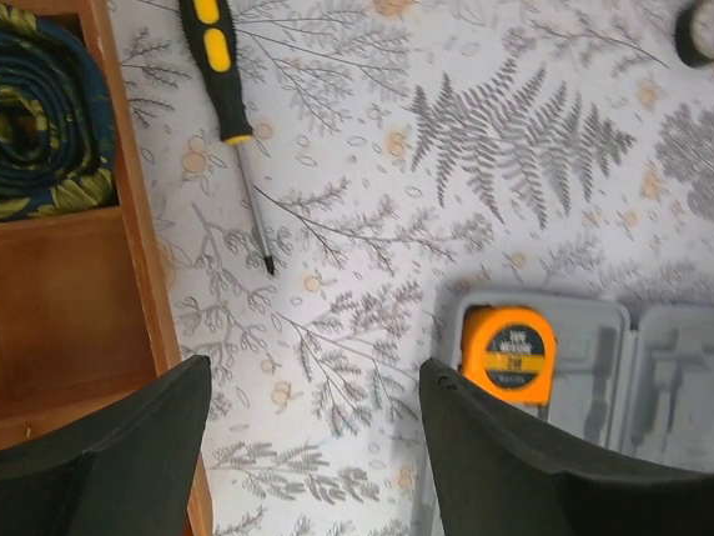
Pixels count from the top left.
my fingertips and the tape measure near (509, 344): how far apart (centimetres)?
about 17.4 centimetres

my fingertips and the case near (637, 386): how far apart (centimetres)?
about 28.5 centimetres

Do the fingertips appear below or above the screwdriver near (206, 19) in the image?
below

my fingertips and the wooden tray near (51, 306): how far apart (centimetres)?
about 17.3 centimetres

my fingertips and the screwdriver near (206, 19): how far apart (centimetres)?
about 18.5 centimetres

